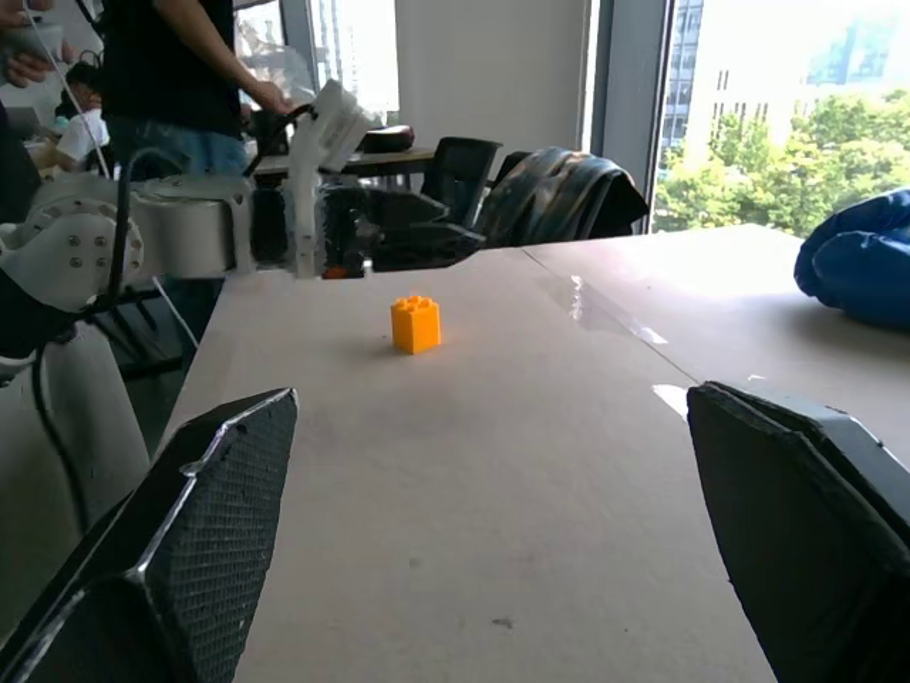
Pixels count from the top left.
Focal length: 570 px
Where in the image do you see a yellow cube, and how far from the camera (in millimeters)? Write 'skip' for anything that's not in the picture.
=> 414,322, 478 mm
